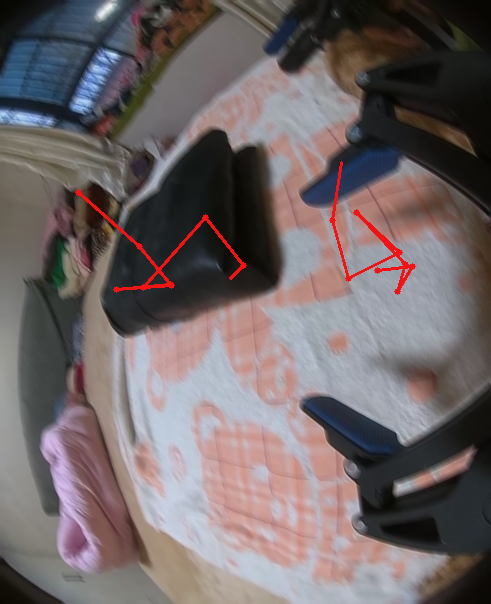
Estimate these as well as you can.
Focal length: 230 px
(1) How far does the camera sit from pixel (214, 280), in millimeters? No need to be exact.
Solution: 193 millimeters
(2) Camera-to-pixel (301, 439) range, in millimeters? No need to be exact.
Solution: 172 millimeters
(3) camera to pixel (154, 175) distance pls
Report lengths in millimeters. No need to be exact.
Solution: 619 millimeters
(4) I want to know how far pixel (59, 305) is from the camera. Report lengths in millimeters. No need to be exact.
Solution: 1566 millimeters
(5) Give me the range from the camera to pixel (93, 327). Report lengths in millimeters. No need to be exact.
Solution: 1063 millimeters
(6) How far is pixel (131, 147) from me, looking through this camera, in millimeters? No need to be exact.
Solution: 1484 millimeters
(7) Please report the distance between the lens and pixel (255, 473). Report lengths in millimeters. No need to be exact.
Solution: 198 millimeters
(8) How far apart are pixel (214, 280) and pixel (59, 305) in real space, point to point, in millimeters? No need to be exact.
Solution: 2059 millimeters
